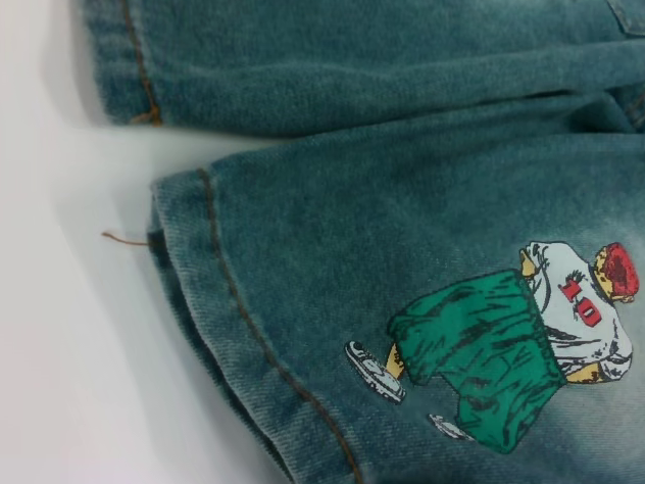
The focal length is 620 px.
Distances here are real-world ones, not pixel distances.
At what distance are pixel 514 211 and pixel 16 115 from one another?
0.531 ft

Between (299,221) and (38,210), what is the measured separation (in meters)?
0.07

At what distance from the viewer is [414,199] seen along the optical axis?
0.20 meters

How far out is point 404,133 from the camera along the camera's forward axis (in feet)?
0.67

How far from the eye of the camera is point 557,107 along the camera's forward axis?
24.0 cm

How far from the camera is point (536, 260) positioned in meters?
0.22

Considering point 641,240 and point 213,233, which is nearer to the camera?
point 213,233

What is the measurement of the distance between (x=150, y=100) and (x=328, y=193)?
2.30 inches

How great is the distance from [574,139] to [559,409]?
0.11m

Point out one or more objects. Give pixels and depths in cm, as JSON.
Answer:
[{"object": "printed leg", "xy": [230, 303], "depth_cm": 16.5}]

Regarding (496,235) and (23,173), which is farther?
(496,235)

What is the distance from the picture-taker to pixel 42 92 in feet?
0.57

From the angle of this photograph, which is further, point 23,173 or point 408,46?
point 408,46

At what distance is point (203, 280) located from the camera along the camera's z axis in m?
0.17

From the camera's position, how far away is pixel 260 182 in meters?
0.18

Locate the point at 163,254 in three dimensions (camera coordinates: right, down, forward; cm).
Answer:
(-4.4, 0.4, 17.4)

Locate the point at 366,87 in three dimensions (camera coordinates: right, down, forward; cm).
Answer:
(1.4, -4.9, 19.6)

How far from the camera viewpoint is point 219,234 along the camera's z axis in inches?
6.70
